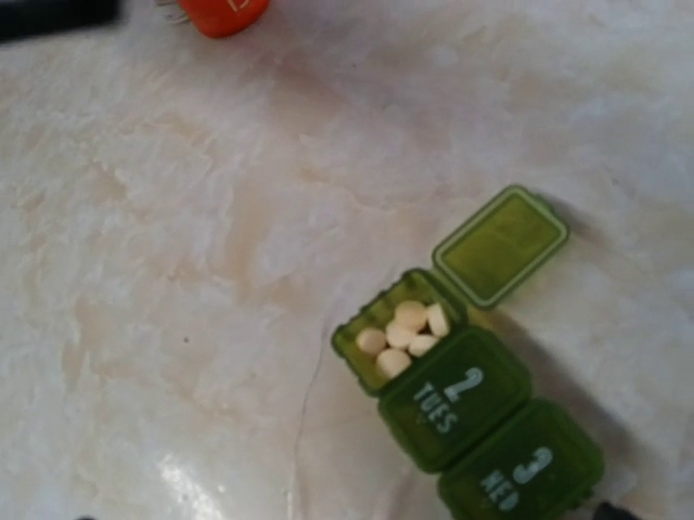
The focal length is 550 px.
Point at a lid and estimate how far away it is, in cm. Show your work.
Pixel: (514, 233)
Edge pixels: (450, 290), (546, 204)
Size in pixels = √((546 − 450)² + (290 − 204)²) = 129 px
Physical size ≈ 4.3 cm
Distance from the camera = focal length × physical size ÷ size in pixels = 550 × 4.3 ÷ 129 = 18.3 cm
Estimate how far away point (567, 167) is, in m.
0.201
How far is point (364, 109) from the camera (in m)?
0.253
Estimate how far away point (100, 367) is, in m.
0.240
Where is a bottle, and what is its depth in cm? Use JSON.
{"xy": [218, 18], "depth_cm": 31.5}
